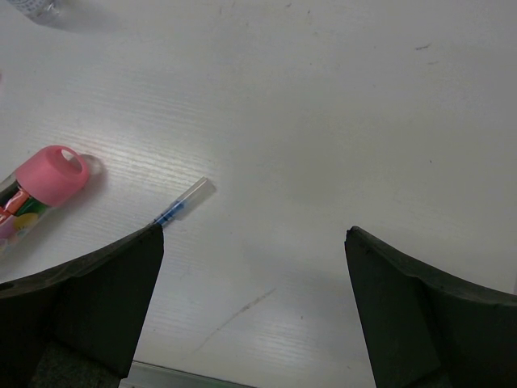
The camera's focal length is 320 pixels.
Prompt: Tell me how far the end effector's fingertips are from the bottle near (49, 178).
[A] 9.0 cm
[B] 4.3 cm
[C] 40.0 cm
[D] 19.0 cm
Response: [D] 19.0 cm

